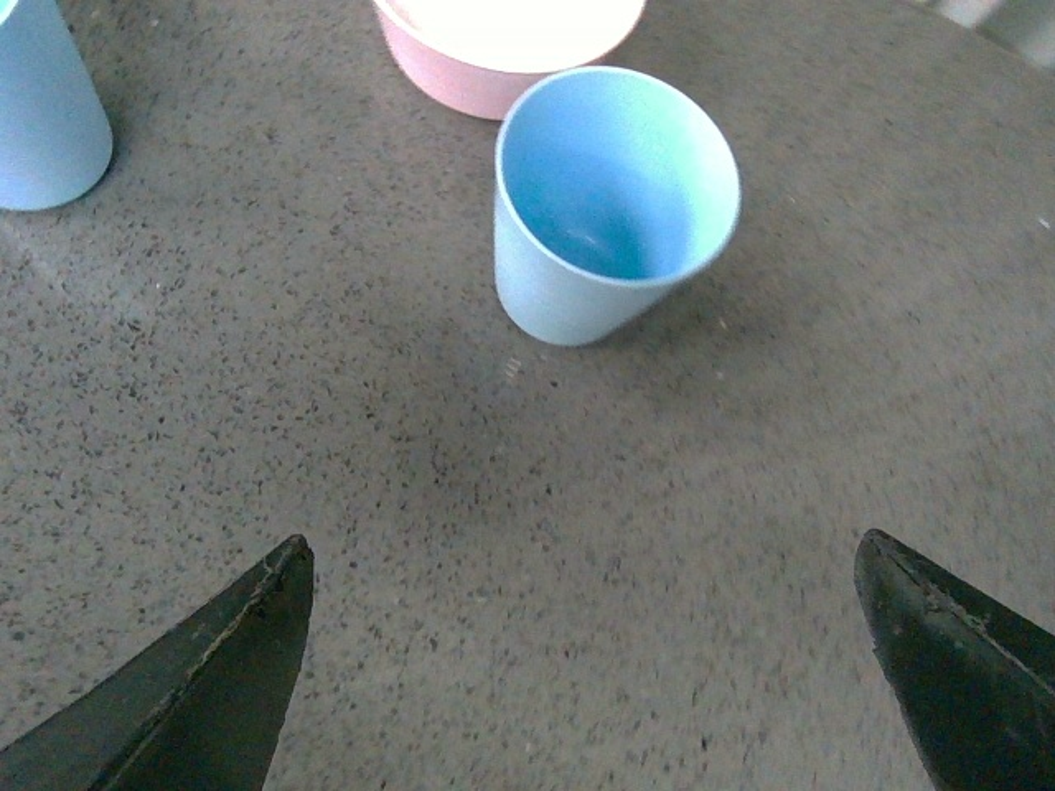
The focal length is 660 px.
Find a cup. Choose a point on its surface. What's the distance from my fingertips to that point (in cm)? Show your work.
Where the fingertips would meet: pixel (579, 550), depth ≈ 10.0 cm
Cup: pixel (617, 196), depth ≈ 24.8 cm
Ahead = object depth - fingertip depth = 24.8 - 10.0 = 14.8 cm
Right of the fingertips ≈ 2.6 cm
Down from the fingertips ≈ -10.0 cm
Straight-line distance = sqrt(ahead^2 + right^2 + down^2) = sqrt(14.8^2 + 2.6^2 + (-10.0)^2) = 18.0 cm
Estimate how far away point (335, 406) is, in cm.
24.5
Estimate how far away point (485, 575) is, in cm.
23.9
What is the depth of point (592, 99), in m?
0.214
